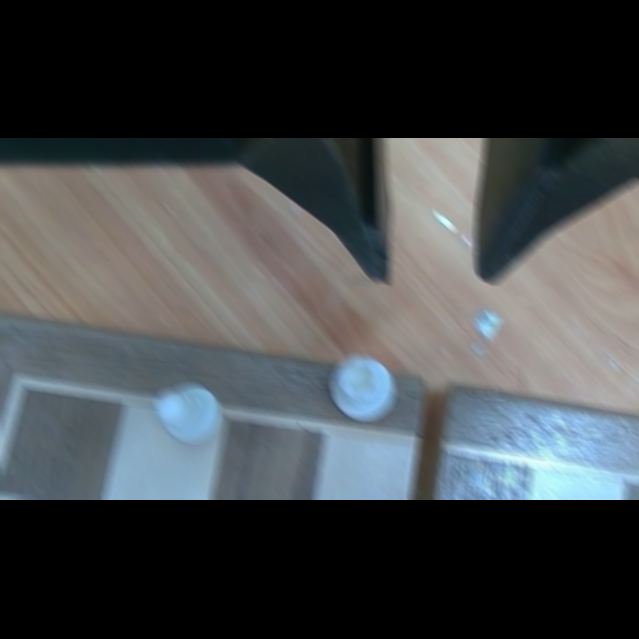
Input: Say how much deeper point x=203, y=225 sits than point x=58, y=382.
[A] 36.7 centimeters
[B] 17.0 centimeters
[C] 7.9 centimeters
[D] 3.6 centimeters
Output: D
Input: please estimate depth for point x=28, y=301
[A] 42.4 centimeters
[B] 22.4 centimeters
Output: B
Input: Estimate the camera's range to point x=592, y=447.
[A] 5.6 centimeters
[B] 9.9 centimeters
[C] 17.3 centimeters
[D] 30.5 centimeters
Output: C
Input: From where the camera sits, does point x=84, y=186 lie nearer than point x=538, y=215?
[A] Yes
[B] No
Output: B
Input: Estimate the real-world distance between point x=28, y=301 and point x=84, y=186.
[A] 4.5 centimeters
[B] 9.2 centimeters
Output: A
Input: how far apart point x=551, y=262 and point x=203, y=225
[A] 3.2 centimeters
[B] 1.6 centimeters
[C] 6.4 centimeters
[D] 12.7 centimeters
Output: D
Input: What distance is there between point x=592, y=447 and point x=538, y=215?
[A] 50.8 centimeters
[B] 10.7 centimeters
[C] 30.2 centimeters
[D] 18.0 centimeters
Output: B
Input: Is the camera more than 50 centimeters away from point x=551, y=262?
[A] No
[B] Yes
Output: A
